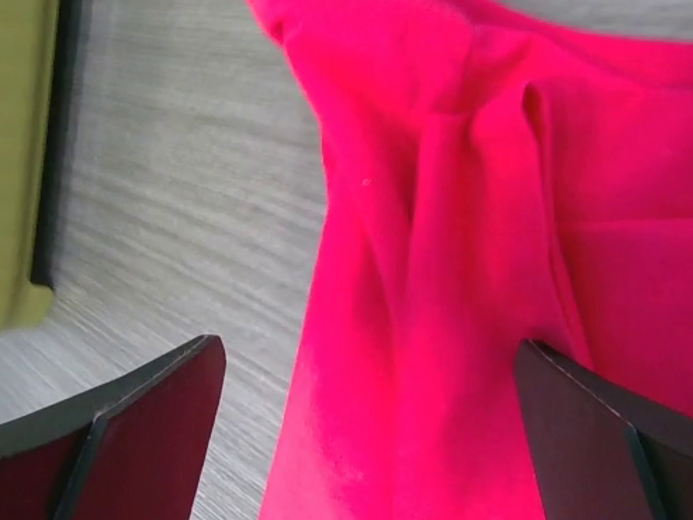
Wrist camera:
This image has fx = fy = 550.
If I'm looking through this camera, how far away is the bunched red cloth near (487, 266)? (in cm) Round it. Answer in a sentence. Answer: The estimated depth of the bunched red cloth near (487, 266) from the camera is 14 centimeters.
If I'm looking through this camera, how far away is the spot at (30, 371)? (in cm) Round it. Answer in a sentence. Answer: The estimated depth of the spot at (30, 371) from the camera is 34 centimeters.
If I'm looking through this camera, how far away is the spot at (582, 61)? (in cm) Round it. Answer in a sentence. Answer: The estimated depth of the spot at (582, 61) from the camera is 13 centimeters.
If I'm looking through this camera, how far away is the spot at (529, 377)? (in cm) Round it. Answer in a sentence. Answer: The estimated depth of the spot at (529, 377) from the camera is 13 centimeters.
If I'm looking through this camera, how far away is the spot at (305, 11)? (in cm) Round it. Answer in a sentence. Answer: The estimated depth of the spot at (305, 11) from the camera is 16 centimeters.
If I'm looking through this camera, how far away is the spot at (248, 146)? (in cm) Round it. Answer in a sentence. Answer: The estimated depth of the spot at (248, 146) from the camera is 21 centimeters.
